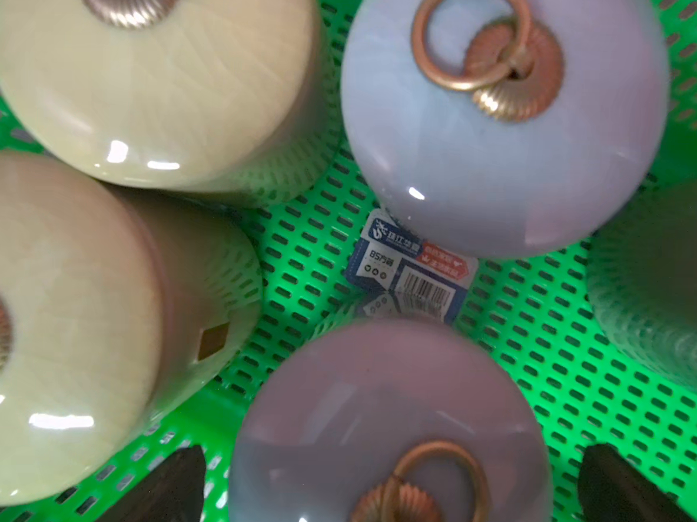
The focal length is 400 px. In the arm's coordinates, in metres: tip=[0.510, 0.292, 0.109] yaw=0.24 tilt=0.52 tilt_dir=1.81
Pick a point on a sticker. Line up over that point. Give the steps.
Sticker: at (407, 266)
Going straight down, the gripper lands at: (387, 472)
Offset right in the image ≈ 0.009 m
Offset up in the image ≈ 0.046 m
Image right, in the arm's axes = (cos(yaw), sin(yaw)) = (cos(0.24), sin(0.24)) = (0.971, 0.238)
Image up, in the arm's axes = (-sin(yaw), cos(yaw)) = (-0.238, 0.971)
Move = offset right · image right + offset up · image up = 0.009 · (0.971, 0.238) + 0.046 · (-0.238, 0.971) = (-0.002, 0.047) m
Goal = tip + move = (0.510, 0.292) + (-0.002, 0.047) = (0.508, 0.339) m
Length of the move = √((-0.002)² + 0.047²) = 0.047 m
Lined up to begin with (within 0.02 m)? 0.047 ≥ 0.02, so no
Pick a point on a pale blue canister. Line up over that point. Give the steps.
Pale blue canister: at (349, 388)
Going straight down, the gripper lands at: (387, 472)
Offset right in the image ≈ -0.009 m
Offset up in the image ≈ 0.020 m
Image right, in the arm's axes = (cos(yaw), sin(yaw)) = (cos(0.24), sin(0.24)) = (0.971, 0.238)
Image up, in the arm's axes = (-sin(yaw), cos(yaw)) = (-0.238, 0.971)
Move = offset right · image right + offset up · image up = -0.009 · (0.971, 0.238) + 0.020 · (-0.238, 0.971) = (-0.013, 0.017) m
Goal = tip + move = (0.510, 0.292) + (-0.013, 0.017) = (0.497, 0.309) m
Length of the move = √((-0.013)² + 0.017²) = 0.021 m
Lined up to begin with (within 0.02 m)? 0.021 ≥ 0.02, so no
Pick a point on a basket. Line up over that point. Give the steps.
Basket: at (623, 388)
Going straight down, the gripper lands at: (387, 472)
Offset right in the image ≈ 0.110 m
Offset up in the image ≈ -0.005 m (measured in the arm's xy plane; from this camera angle, the point appears above the landing spot)
Image right, in the arm's axes = (cos(yaw), sin(yaw)) = (cos(0.24), sin(0.24)) = (0.971, 0.238)
Image up, in the arm's axes = (-sin(yaw), cos(yaw)) = (-0.238, 0.971)
Move = offset right · image right + offset up · image up = 0.110 · (0.971, 0.238) + (-0.005) · (-0.238, 0.971) = (0.108, 0.021) m
Goal = tip + move = (0.510, 0.292) + (0.108, 0.021) = (0.618, 0.313) m
Length of the move = √(0.108² + 0.021²) = 0.110 m
Lined up to begin with (within 0.02 m)? 0.110 ≥ 0.02, so no
